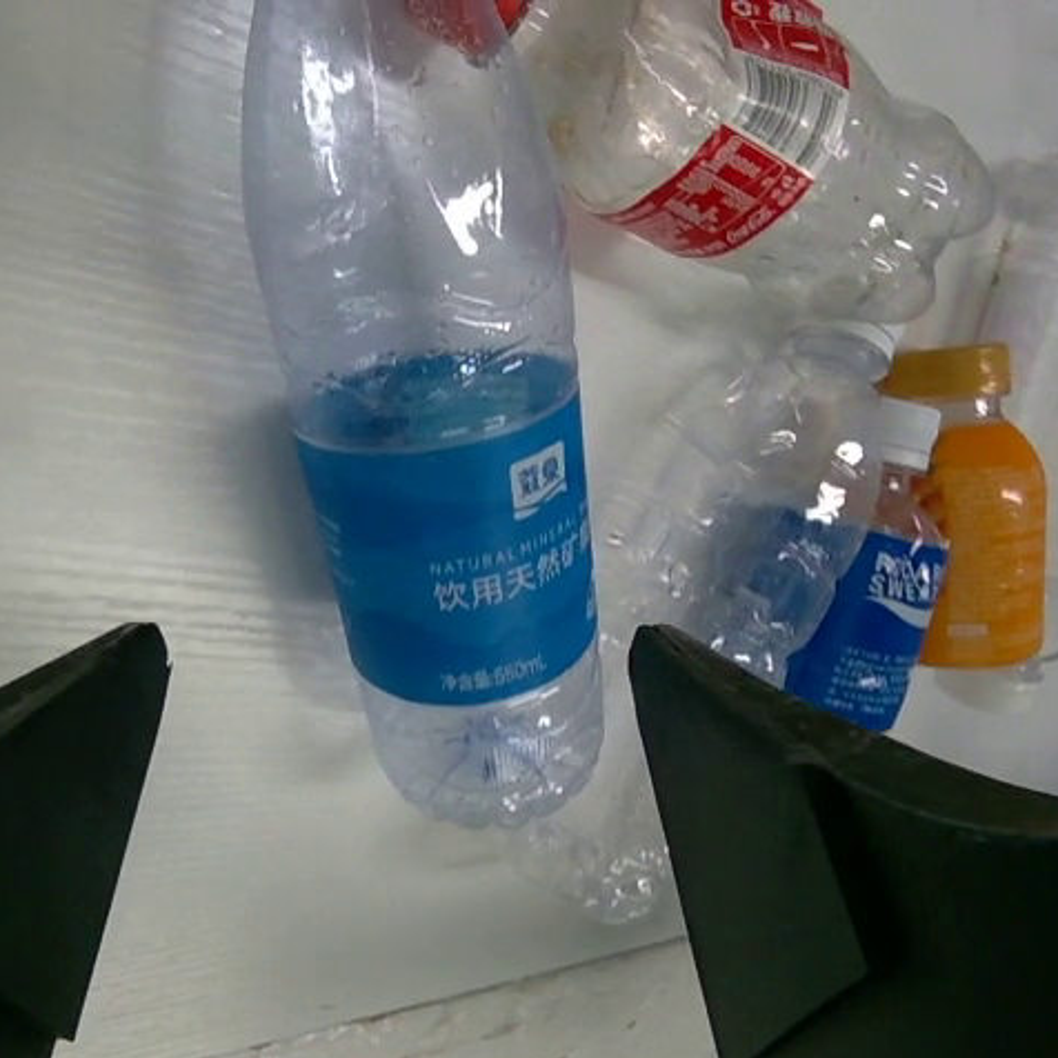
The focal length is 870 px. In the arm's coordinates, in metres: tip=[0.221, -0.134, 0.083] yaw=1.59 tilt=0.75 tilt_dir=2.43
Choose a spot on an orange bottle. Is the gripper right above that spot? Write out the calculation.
Orange bottle: pixel (983, 494)
Where the gripper would land: (234, 516)
Error right in the picture ~ 0.254 m
Error up in the picture ~ -0.025 m, ignoring height (the point only appears above the landing spot because of the viewpoint)
Picture right, in the arm's axes = (cos(yaw), sin(yaw)) = (cos(1.59), sin(1.59)) = (-0.019, 1.000)
Picture up, in the arm's axes = (-sin(yaw), cos(yaw)) = (-1.000, -0.019)
Move = error right * picture right + error up * picture up = 0.254 * (-0.019, 1.000) + (-0.025) * (-1.000, -0.019) = (0.020, 0.254) m
New position = tip + move = (0.221, -0.134) + (0.020, 0.254) = (0.241, 0.120) m
Distance to move = sqrt(0.020**2 + 0.254**2) = 0.255 m
Lined up (within 0.02 m)? 0.255 >= 0.02, so no
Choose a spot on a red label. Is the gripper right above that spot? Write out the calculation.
Red label: pixel (736, 187)
Where the gripper would land: (234, 516)
Error right in the picture ~ 0.101 m
Error up in the picture ~ 0.074 m
Picture right, in the arm's axes = (cos(yaw), sin(yaw)) = (cos(1.59), sin(1.59)) = (-0.019, 1.000)
Picture up, in the arm's axes = (-sin(yaw), cos(yaw)) = (-1.000, -0.019)
Move = error right * picture right + error up * picture up = 0.101 * (-0.019, 1.000) + 0.074 * (-1.000, -0.019) = (-0.076, 0.100) m
New position = tip + move = (0.221, -0.134) + (-0.076, 0.100) = (0.145, -0.034) m
Distance to move = sqrt((-0.076)**2 + 0.100**2) = 0.126 m
Lined up (within 0.02 m)? 0.126 >= 0.02, so no
